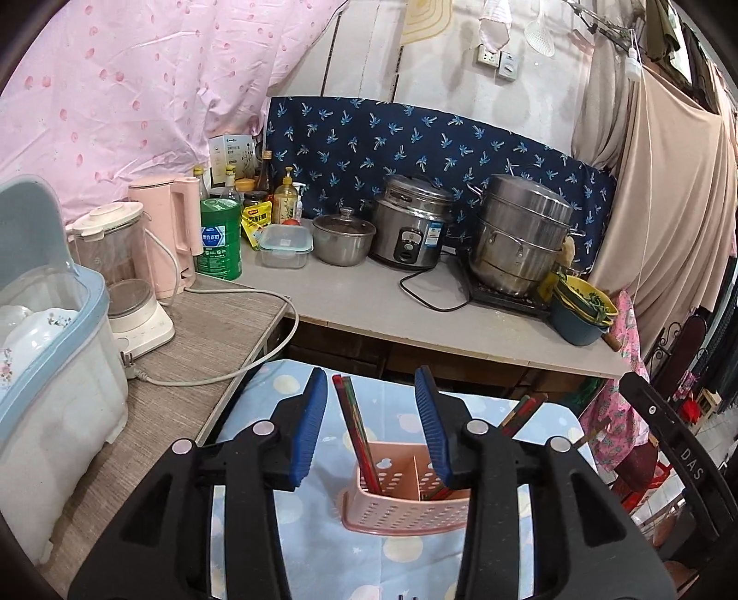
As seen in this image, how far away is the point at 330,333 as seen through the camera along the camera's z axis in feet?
2.342

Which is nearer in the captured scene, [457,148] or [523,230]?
[523,230]

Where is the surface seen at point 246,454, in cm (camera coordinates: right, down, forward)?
(-3.4, 4.3, 6.5)

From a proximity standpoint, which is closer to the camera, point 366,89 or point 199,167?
point 199,167

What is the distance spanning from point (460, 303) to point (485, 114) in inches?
31.08

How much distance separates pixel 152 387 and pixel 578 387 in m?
1.166

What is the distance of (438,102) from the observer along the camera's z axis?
895 millimetres

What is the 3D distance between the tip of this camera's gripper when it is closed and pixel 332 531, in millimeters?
291

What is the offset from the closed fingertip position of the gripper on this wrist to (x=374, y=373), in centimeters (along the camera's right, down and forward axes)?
(1.2, 17.4, 64.8)

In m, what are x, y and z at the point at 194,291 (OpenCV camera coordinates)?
(-0.376, -0.017, 0.525)

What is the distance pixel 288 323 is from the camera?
61.7 centimetres

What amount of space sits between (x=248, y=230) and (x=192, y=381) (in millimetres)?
584

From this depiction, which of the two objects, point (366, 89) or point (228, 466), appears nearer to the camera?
point (228, 466)

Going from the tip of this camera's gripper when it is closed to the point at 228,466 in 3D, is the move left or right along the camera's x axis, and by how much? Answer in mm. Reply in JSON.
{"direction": "left", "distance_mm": 38}

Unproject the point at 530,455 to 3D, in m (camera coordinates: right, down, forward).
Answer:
(0.046, 0.045, 0.063)

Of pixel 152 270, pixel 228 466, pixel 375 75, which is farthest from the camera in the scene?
pixel 375 75

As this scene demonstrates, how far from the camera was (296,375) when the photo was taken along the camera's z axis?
0.493 m

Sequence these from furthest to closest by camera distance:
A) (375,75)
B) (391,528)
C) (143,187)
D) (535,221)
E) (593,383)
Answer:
(375,75)
(593,383)
(535,221)
(143,187)
(391,528)

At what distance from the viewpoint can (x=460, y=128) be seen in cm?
84.2

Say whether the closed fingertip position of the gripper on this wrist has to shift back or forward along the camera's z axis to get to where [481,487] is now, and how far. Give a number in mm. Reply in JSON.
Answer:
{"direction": "back", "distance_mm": 77}

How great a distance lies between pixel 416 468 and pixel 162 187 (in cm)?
58.7

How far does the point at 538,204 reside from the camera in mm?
615

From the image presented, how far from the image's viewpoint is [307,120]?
2.952 ft

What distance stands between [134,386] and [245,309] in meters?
0.266

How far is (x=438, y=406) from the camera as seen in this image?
9.3cm

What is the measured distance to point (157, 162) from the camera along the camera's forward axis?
481 mm

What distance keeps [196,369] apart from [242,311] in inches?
6.52
